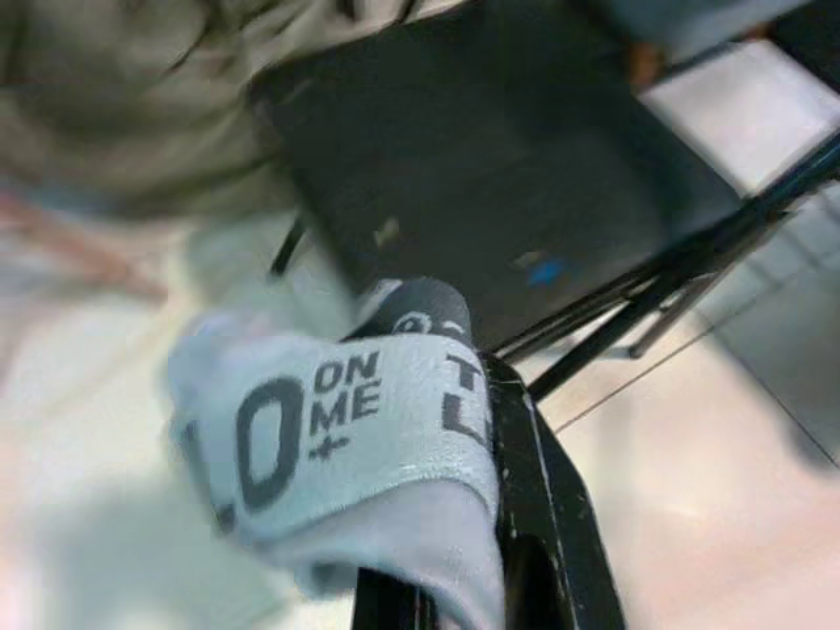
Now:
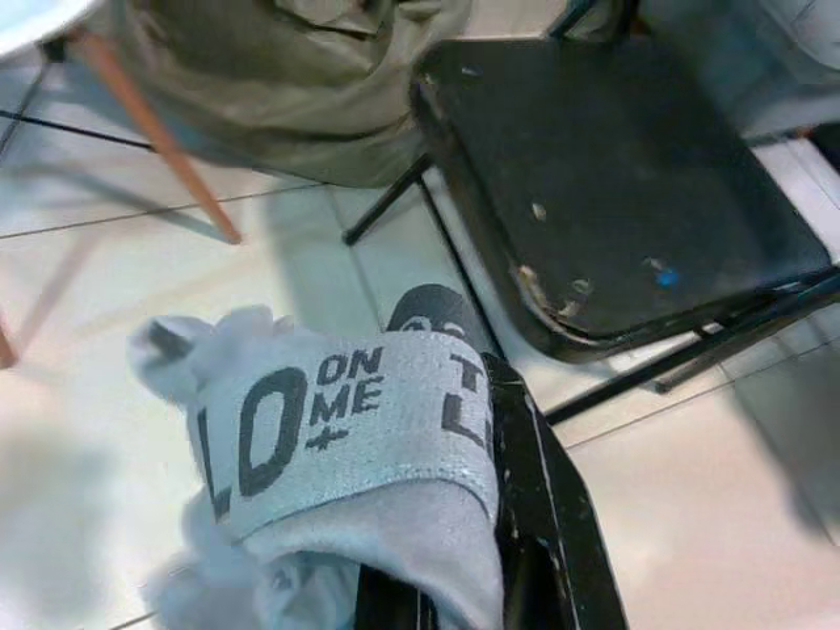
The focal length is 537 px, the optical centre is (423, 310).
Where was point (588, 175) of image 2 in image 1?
[449, 172]
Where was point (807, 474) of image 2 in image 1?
[806, 410]
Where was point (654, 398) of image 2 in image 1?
[626, 364]
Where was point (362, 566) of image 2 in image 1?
on the gripper
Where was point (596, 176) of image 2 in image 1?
[458, 171]
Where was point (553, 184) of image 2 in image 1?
[408, 193]
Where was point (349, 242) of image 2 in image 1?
[278, 270]
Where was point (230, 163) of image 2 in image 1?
[148, 217]
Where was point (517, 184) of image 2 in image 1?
[367, 203]
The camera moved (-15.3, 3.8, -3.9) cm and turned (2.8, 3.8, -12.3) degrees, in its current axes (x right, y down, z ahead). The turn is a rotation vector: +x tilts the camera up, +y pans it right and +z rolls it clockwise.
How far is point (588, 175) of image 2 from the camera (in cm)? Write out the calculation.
In image 1: (449, 172)
Lens distortion: small
Without the rotation = (449, 172) rotated by (-2.8, -3.8, 12.3) degrees = (439, 205)
Shift in x = 439 − 588 = -149 px
Pixels from centre = 439 − 423 = 16 px
Depth = (focal length × move right − pixels from centre × move ahead) ÷ shift = (537 × (-15.3) − 16 × (-3.9)) ÷ (-149) = (-8216.1 − (-62.4)) ÷ (-149) = -8153.7 ÷ (-149) = 54.7 cm
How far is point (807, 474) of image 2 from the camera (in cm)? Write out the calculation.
In image 1: (806, 410)
Lens distortion: small
Without the rotation = (806, 410) rotated by (-2.8, -3.8, 12.3) degrees = (728, 506)
Shift in x = 728 − 807 = -79 px
Pixels from centre = 728 − 423 = 305 px
Depth = (focal length × move right − pixels from centre × move ahead) ÷ shift = (537 × (-15.3) − 305 × (-3.9)) ÷ (-79) = (-8216.1 − (-1189.5)) ÷ (-79) = -7026.6 ÷ (-79) = 88.9 cm
